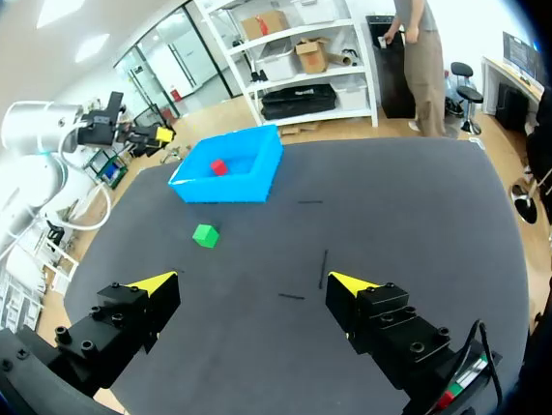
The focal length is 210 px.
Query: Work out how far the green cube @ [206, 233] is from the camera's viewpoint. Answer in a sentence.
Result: The depth of the green cube @ [206, 233] is 34.2 centimeters.
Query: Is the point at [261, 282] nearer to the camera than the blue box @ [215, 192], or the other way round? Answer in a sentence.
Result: Depth-wise, of the blue box @ [215, 192] and the point at [261, 282], the nearer is the point at [261, 282].
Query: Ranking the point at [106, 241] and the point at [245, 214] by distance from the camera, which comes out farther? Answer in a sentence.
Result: Between the point at [106, 241] and the point at [245, 214], the greater distance from the camera belongs to the point at [106, 241].
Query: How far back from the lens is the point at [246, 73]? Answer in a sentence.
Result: The z-distance from the camera to the point at [246, 73] is 282.2 centimeters.
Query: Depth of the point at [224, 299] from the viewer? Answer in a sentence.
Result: Looking through the camera, the point at [224, 299] is about 28.1 centimeters away.
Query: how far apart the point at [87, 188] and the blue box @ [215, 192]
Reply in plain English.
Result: Straight-line distance, the point at [87, 188] to the blue box @ [215, 192]: 426.3 centimeters.
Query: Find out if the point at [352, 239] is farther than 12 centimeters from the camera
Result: yes
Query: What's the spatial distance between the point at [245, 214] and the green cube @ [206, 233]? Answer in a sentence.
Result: distance from the point at [245, 214] to the green cube @ [206, 233] is roughly 8.2 centimeters
